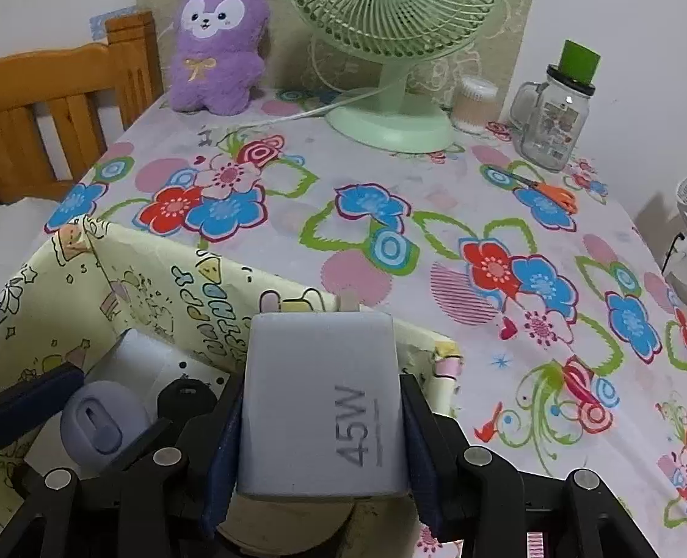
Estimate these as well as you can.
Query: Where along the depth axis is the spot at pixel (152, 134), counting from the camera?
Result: 406 mm
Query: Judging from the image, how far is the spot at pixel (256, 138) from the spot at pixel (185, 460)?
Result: 399 mm
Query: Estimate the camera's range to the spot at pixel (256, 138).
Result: 408 mm
